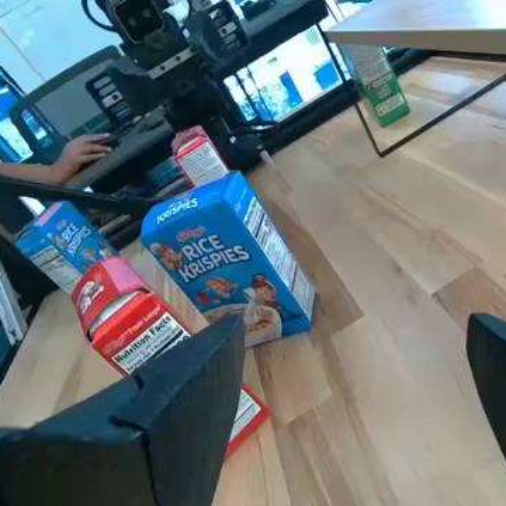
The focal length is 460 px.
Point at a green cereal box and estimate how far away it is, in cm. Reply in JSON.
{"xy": [370, 68], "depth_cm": 55.5}
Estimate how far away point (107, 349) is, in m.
0.23
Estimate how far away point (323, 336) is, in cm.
33.2
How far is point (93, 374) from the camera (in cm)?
45.0
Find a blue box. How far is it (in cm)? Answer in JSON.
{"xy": [211, 236], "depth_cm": 30.4}
